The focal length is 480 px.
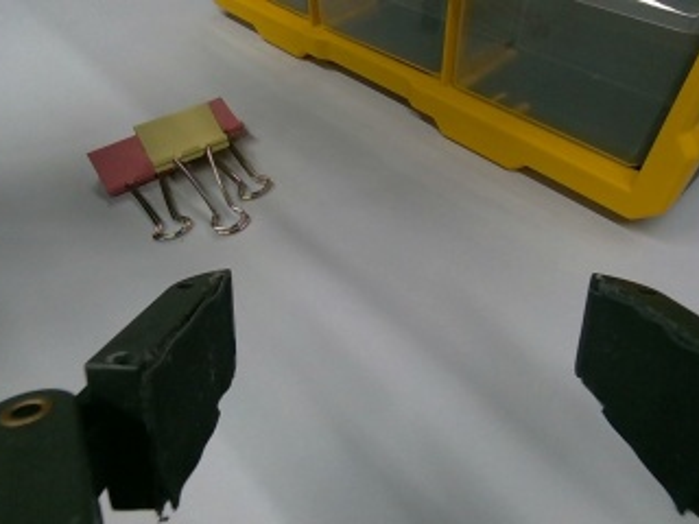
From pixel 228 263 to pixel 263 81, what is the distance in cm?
16.8

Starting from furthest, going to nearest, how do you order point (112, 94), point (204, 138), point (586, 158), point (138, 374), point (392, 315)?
point (112, 94) → point (204, 138) → point (586, 158) → point (392, 315) → point (138, 374)

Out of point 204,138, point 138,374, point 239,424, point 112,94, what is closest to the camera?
point 138,374

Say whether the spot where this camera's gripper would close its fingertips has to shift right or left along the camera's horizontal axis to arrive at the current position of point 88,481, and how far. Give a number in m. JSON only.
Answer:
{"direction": "left", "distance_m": 0.039}

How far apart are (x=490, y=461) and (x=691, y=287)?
12.0 centimetres

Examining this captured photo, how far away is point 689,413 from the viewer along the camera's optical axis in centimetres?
7.1

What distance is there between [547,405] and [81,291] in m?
0.21

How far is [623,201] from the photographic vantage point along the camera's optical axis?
21.8cm

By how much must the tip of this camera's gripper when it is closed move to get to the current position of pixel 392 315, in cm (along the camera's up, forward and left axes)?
(-1.6, 9.2, -0.7)

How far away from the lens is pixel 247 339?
20.3 centimetres

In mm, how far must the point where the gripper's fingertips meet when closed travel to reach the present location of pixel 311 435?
88

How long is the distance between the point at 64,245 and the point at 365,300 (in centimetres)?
16.2

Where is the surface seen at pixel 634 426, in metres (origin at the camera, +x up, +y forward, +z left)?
(-0.029, 0.083, -0.051)

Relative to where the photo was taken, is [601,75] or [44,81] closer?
[601,75]

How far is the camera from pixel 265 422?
0.588 feet

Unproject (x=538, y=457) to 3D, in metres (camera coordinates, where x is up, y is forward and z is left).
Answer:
(-0.067, 0.161, -0.065)

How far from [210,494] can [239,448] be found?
17mm

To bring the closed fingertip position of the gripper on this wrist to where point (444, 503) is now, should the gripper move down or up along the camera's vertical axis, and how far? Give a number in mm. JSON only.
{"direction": "down", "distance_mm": 73}

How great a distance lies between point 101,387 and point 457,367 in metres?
0.14

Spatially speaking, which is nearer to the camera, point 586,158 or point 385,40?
point 586,158

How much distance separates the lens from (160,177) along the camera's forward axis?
0.886ft

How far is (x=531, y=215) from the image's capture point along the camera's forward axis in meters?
0.23

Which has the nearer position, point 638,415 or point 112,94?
point 638,415

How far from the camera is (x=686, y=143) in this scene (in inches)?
7.37

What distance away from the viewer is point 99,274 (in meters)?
0.23

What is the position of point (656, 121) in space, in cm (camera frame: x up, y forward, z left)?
(6.0, 19.9, -13.1)

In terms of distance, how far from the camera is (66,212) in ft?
0.87
